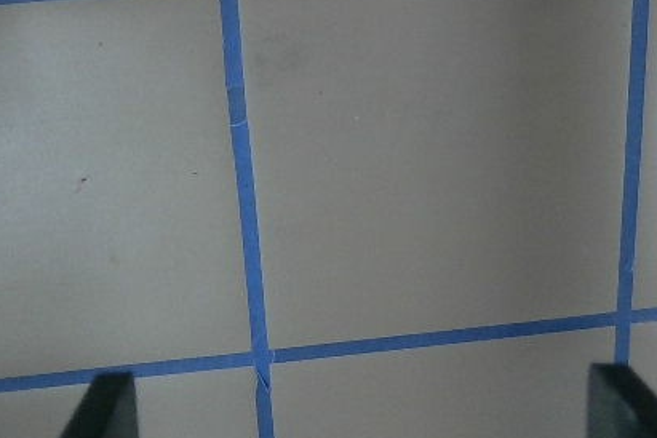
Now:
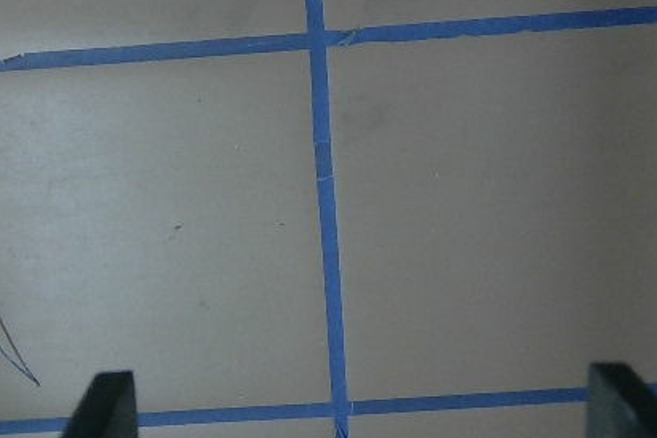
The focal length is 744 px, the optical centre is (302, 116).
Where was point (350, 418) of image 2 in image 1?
[272, 366]
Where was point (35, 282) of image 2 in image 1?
out of view
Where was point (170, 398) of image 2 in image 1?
[83, 356]
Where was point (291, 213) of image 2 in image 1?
[205, 161]
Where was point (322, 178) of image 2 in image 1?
[236, 124]
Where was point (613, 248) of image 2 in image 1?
[532, 187]
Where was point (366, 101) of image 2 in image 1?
[281, 42]
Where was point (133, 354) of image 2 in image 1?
[42, 314]
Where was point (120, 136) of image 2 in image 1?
[15, 84]
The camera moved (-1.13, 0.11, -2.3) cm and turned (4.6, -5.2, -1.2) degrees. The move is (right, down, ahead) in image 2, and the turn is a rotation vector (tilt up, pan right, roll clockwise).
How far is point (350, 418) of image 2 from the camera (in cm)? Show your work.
In image 1: (272, 366)
Lens distortion: small
With the camera's turn undone = (272, 366) rotated by (-4.6, 5.2, 1.2) degrees = (334, 435)
Parallax in y = 435 - 418 = 17 px
Pixels from centre = 435 - 116 = 319 px
Depth = (focal length * move down - pixels from centre * move ahead) / parallax = (744 * 0.11 - 319 * (-2.3)) / 17 = (81.84 - (-733.7)) / 17 = 815.54 / 17 = 48.0 cm
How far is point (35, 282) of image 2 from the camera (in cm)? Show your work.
In image 1: out of view, so can't triangulate
Depth by eye ~ 47.0 cm
